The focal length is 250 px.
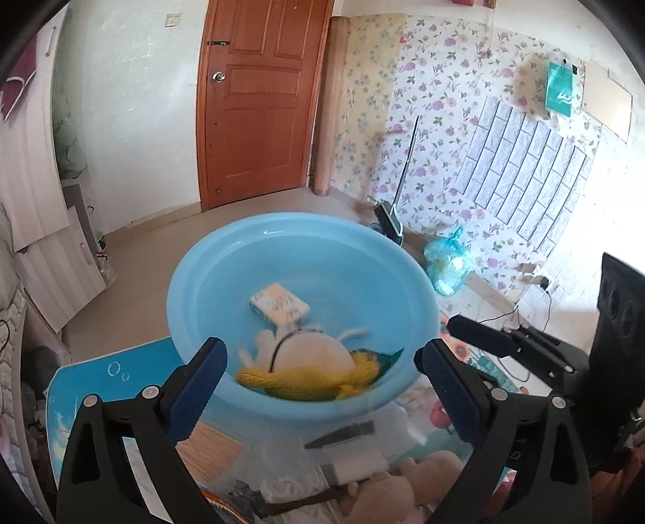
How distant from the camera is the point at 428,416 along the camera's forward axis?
0.212 metres

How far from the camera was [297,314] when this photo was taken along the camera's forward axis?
273 millimetres

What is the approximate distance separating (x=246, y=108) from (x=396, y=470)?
1.672 m

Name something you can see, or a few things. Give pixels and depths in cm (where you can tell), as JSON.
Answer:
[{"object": "white box", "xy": [278, 306], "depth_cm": 27.7}, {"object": "beige plush bear", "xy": [407, 480]}, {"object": "light blue basin", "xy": [226, 258], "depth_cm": 26.0}]

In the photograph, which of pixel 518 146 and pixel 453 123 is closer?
pixel 518 146

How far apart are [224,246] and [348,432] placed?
0.720 ft

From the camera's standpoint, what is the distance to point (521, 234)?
948 mm

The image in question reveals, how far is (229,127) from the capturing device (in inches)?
48.98

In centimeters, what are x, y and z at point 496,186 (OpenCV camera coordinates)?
(86.6, -42.2, 97.4)

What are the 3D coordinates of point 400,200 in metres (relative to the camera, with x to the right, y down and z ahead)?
(0.480, -0.436, 1.456)

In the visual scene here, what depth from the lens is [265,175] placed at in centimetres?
164.5

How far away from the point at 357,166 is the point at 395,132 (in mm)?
386

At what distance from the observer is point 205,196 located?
142.7 cm

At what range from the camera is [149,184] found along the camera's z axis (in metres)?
1.108

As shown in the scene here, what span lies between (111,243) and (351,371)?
160.6 centimetres

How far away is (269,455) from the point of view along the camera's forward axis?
0.427ft

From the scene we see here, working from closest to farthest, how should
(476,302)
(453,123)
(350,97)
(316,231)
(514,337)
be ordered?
(514,337)
(316,231)
(453,123)
(476,302)
(350,97)

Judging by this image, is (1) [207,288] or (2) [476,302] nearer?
(1) [207,288]
